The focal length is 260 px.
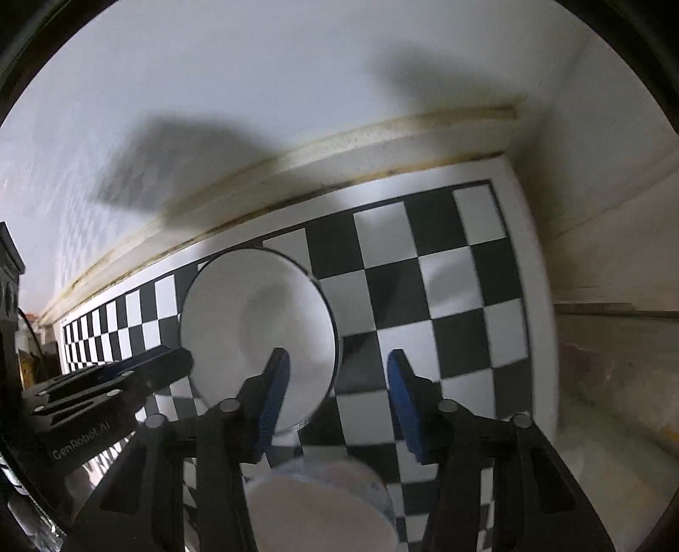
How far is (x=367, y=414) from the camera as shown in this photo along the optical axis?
0.18 meters

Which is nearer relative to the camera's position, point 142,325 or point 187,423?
point 187,423

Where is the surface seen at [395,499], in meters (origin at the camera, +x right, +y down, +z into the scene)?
(0.050, 0.179, 0.165)

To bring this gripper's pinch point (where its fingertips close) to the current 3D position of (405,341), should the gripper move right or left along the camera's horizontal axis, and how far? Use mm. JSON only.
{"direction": "right", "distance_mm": 47}

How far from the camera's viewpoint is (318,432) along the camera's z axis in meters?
0.19

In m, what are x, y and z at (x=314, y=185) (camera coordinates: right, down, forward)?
(-0.017, -0.079, 0.193)

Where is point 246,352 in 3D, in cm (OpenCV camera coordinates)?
(-6.3, 4.5, 17.3)

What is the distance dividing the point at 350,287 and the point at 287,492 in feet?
0.48

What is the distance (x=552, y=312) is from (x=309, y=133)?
215mm

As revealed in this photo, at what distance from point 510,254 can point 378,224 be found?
0.10m

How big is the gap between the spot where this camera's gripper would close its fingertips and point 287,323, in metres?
0.05

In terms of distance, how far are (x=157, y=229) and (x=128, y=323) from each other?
0.503 feet

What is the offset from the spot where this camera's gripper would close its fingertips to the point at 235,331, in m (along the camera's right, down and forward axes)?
(-0.071, -0.006, 0.041)

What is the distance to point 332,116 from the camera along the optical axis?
5.36 inches

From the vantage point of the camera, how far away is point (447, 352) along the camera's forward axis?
165mm

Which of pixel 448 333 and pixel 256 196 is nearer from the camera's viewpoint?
pixel 448 333

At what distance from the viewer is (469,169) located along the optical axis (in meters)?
0.17

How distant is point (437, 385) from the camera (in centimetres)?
16.6

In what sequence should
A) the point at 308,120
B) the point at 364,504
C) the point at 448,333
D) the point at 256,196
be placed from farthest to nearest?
the point at 256,196 > the point at 448,333 > the point at 308,120 > the point at 364,504

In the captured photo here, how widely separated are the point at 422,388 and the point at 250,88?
0.16 meters

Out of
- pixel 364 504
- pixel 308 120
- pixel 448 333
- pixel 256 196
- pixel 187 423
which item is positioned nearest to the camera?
pixel 187 423

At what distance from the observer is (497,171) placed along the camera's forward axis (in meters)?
0.16

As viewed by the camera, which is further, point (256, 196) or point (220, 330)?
point (256, 196)

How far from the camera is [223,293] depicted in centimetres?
16.1

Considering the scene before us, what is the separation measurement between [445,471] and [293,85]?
168 millimetres

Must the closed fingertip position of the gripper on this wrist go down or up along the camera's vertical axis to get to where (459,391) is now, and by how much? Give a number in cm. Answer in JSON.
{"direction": "down", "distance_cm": 3.7}

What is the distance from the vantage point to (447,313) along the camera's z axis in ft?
0.55
